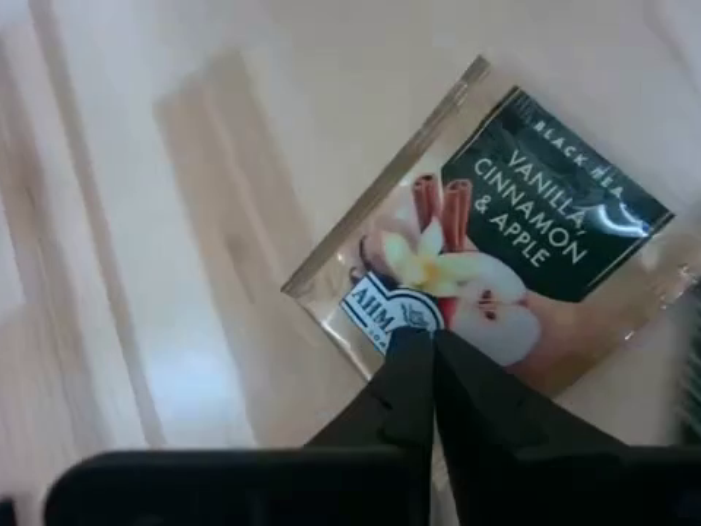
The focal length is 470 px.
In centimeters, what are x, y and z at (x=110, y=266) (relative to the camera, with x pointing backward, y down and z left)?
(-16.6, 0.1, 8.0)

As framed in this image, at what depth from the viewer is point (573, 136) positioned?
0.097 metres

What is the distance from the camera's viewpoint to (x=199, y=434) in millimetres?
146

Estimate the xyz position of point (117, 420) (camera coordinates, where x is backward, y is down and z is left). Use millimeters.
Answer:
(-162, 52, 77)

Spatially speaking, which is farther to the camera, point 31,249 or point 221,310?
point 31,249

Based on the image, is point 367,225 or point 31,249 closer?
point 367,225

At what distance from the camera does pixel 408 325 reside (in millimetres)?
112

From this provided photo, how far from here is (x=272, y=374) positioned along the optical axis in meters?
0.134

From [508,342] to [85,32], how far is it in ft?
0.583

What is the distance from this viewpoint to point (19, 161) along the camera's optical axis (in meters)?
0.190

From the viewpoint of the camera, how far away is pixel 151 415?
15.5cm

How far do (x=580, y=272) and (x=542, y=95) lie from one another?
4.0 cm

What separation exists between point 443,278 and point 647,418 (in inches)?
2.00

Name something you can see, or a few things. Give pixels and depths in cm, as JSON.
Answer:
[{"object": "green-and-white square tea sachet", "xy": [504, 240], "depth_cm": 10.2}]

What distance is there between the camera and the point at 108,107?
0.168 metres

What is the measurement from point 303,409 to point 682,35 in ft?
0.403

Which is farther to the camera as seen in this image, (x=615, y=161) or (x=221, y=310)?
(x=221, y=310)

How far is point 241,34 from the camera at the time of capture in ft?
0.466
